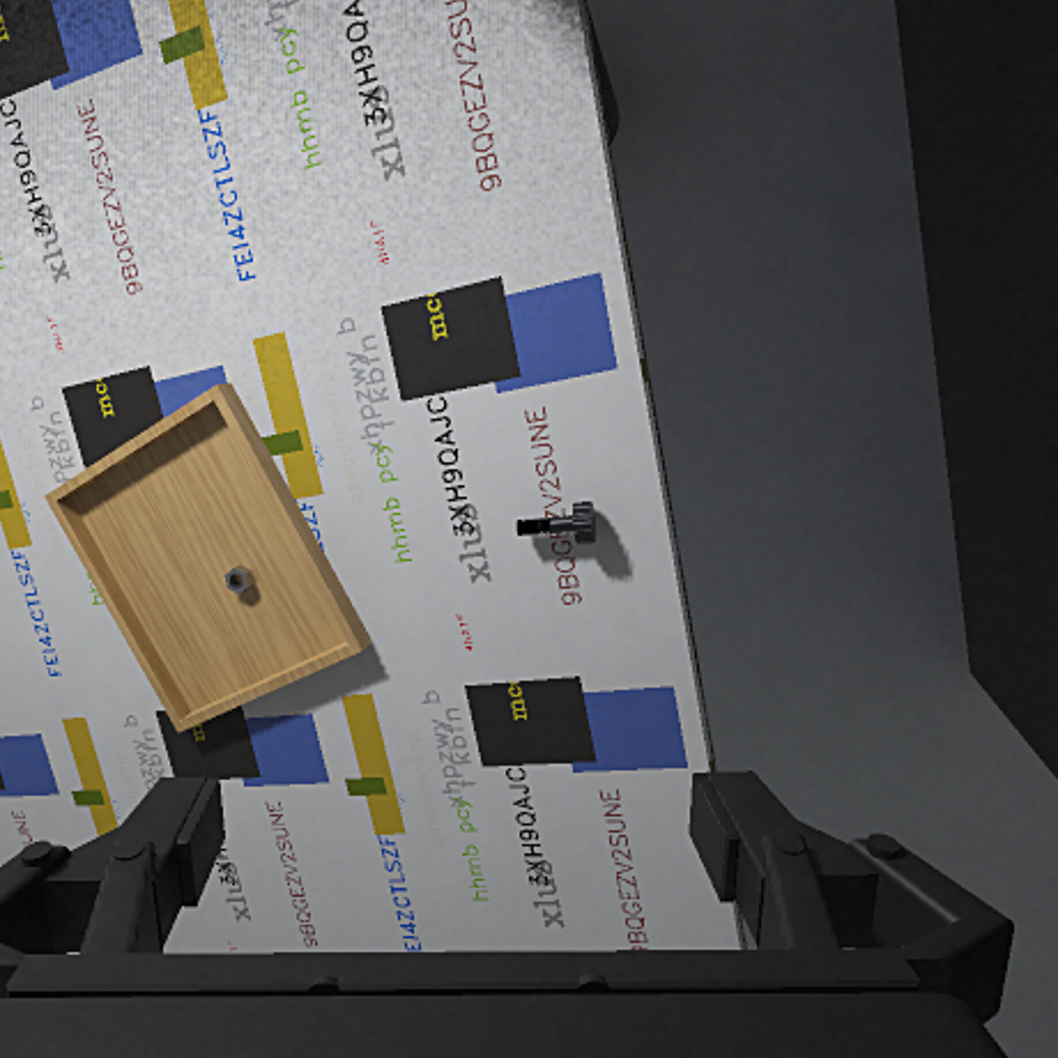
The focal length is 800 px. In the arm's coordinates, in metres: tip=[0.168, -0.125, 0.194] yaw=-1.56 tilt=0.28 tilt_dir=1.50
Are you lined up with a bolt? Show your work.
Bolt: pixel (564, 523)
Going straight down, the gripper lands at: (583, 531)
Gap right in the image ≈ -0.009 m
Gap up in the image ≈ 0.002 m
Image right, in the arm's axes = (cos(yaw), sin(yaw)) = (cos(-1.56), sin(-1.56)) = (0.011, -1.000)
Image up, in the arm's axes = (-sin(yaw), cos(yaw)) = (1.000, 0.011)
Move = gap right · image right + gap up · image up = -0.009 · (0.011, -1.000) + 0.002 · (1.000, 0.011) = (0.002, 0.009) m
Goal = tip + move = (0.168, -0.125) + (0.002, 0.009) = (0.170, -0.116) m
Distance to move = √(0.002² + 0.009²) = 0.009 m
Lined up (within 0.02 m)? 0.009 < 0.02, so yes
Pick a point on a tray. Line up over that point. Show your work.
Tray: pixel (182, 553)
Going straight down, the gripper lands at: (583, 531)
Gap right in the image ≈ -0.219 m
Gap up in the image ≈ -0.029 m
Image right, in the arm's axes = (cos(yaw), sin(yaw)) = (cos(-1.56), sin(-1.56)) = (0.011, -1.000)
Image up, in the arm's axes = (-sin(yaw), cos(yaw)) = (1.000, 0.011)
Move = gap right · image right + gap up · image up = -0.219 · (0.011, -1.000) + (-0.029) · (1.000, 0.011) = (-0.031, 0.219) m
Goal = tip + move = (0.168, -0.125) + (-0.031, 0.219) = (0.137, 0.094) m
Distance to move = √((-0.031)² + 0.219²) = 0.221 m
Lined up before the move (within 0.02 m)? 0.221 ≥ 0.02, so no
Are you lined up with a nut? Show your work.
Nut: pixel (233, 580)
Going straight down, the gripper lands at: (583, 531)
Gap right in the image ≈ -0.187 m
Gap up in the image ≈ -0.041 m
Image right, in the arm's axes = (cos(yaw), sin(yaw)) = (cos(-1.56), sin(-1.56)) = (0.011, -1.000)
Image up, in the arm's axes = (-sin(yaw), cos(yaw)) = (1.000, 0.011)
Move = gap right · image right + gap up · image up = -0.187 · (0.011, -1.000) + (-0.041) · (1.000, 0.011) = (-0.043, 0.187) m
Goal = tip + move = (0.168, -0.125) + (-0.043, 0.187) = (0.125, 0.062) m
Distance to move = √((-0.043)² + 0.187²) = 0.192 m
Lined up (within 0.02 m)? 0.192 ≥ 0.02, so no
